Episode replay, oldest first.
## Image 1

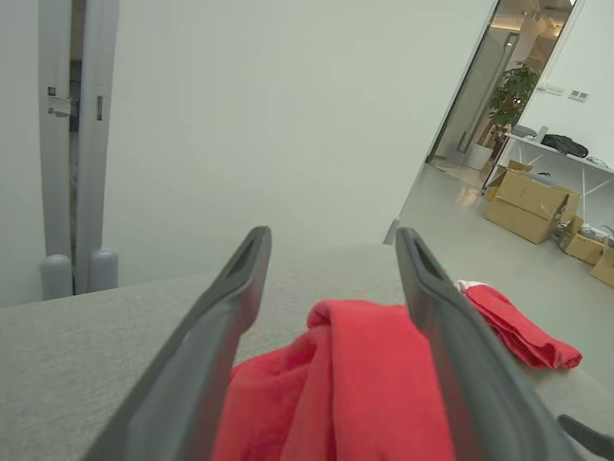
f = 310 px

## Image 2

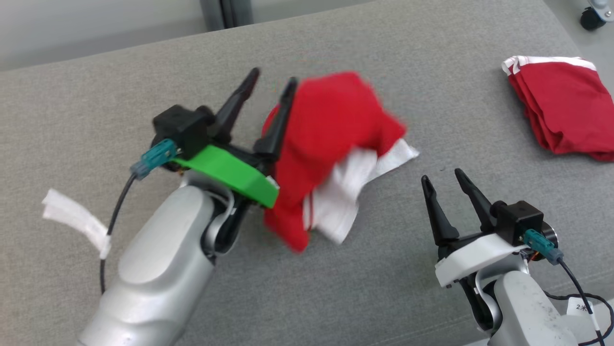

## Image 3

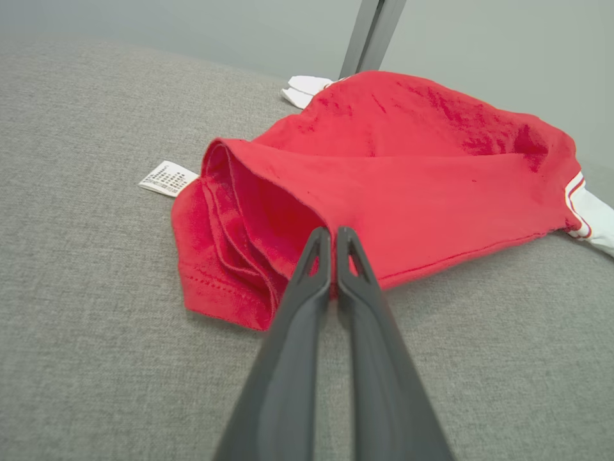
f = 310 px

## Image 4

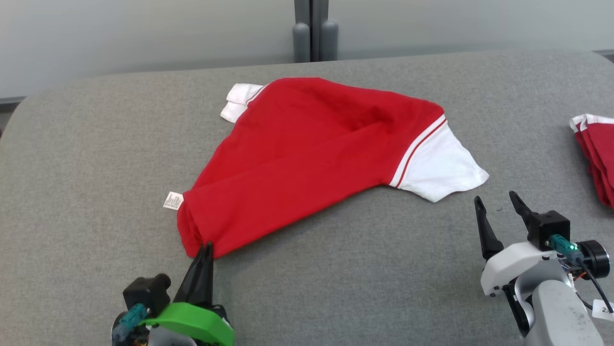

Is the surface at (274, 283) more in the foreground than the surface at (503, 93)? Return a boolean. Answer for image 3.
True

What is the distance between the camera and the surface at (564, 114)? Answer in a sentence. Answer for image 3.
It's roughly 73.3 centimeters from the lens.

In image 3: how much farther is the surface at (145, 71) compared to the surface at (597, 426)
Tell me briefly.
13.0 centimeters, approximately.

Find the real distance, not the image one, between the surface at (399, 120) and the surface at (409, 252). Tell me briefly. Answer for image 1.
Roughly 89.7 centimeters.

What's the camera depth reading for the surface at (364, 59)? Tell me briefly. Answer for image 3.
62.7 centimeters or so.

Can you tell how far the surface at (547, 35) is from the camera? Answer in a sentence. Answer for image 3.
It's roughly 59.9 centimeters from the lens.

